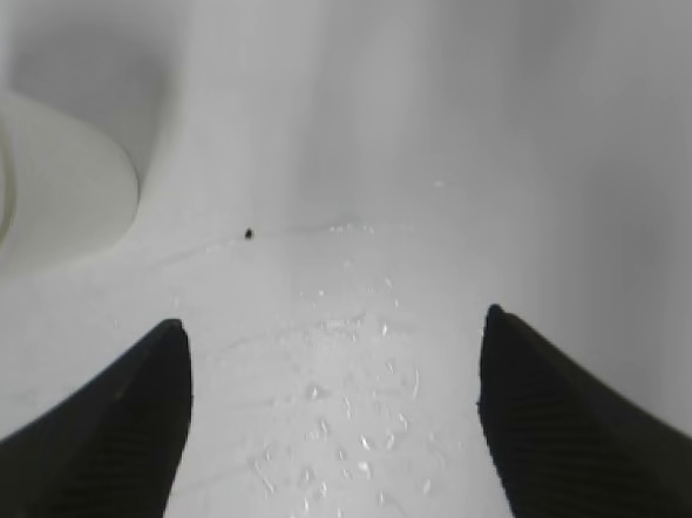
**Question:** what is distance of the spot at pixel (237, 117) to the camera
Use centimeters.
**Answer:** 21.2 cm

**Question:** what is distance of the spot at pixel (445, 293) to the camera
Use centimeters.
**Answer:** 21.0 cm

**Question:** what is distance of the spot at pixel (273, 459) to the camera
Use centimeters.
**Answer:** 22.4 cm

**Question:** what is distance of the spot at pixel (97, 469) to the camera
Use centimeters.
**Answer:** 7.7 cm

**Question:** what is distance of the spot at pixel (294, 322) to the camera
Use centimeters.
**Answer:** 21.7 cm

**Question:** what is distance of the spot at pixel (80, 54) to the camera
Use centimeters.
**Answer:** 21.7 cm

